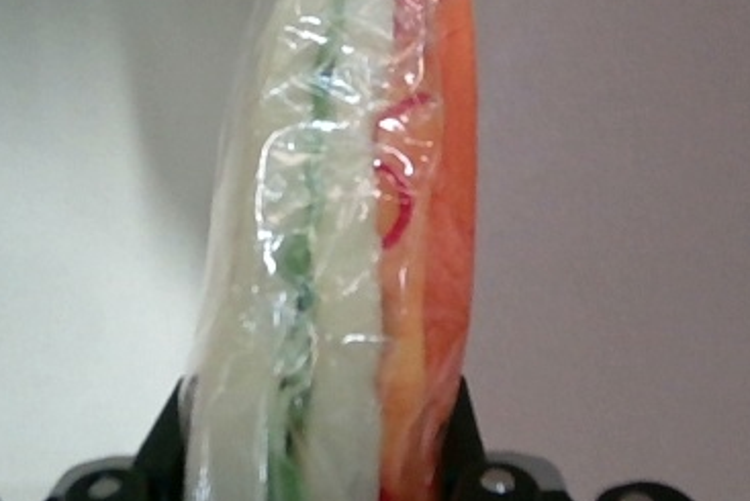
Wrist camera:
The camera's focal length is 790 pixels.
Say whether the sandwich at [338, 262] is less than 0.072 m from the pincer tips. Yes or no? yes
